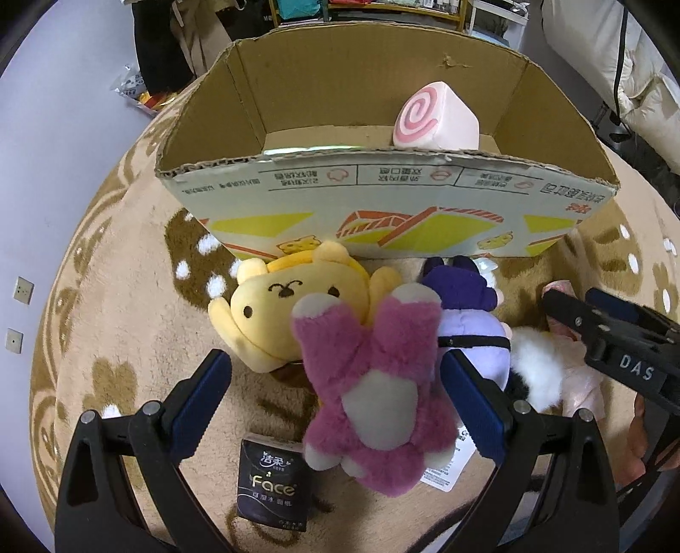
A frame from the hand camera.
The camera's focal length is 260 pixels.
(1) What is the distance between the camera and the pink swirl cushion at column 434, row 117?
Solution: approx. 14.8 cm
(2) What is the distance between the camera and the yellow bear plush at column 281, row 311?
Solution: approx. 13.2 cm
(3) What is the distance between the camera and the black tissue pack at column 274, row 485?
Solution: approx. 11.6 cm
(4) What is the distance between the camera and the open cardboard box at column 383, row 200?
Solution: approx. 10.9 cm
(5) What is the distance between the camera and the purple plush at column 472, row 323?
Solution: approx. 12.5 cm
(6) What is the distance between the camera and the spot at column 409, row 329?
Solution: approx. 9.6 cm
(7) The spot at column 220, row 71 farther than the spot at column 400, row 490 by?
Solution: approx. 2.0 cm
